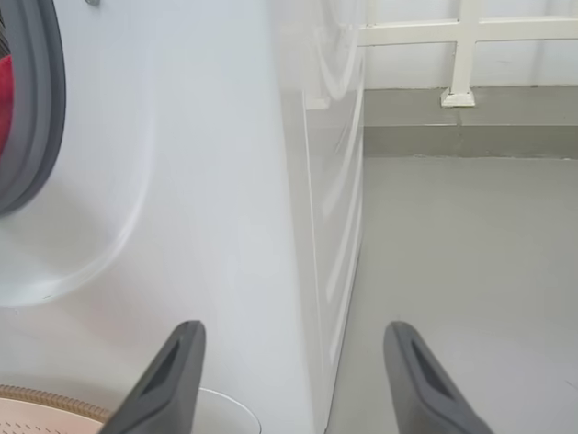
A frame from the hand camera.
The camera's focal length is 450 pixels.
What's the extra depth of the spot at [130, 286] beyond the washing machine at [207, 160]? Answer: Approx. 2.8 inches.
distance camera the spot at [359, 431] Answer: Approx. 19.0 inches.
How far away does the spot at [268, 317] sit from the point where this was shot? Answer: Approx. 12.7 inches.
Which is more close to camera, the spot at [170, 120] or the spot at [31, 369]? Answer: The spot at [170, 120].
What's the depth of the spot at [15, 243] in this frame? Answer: Approx. 14.4 inches.
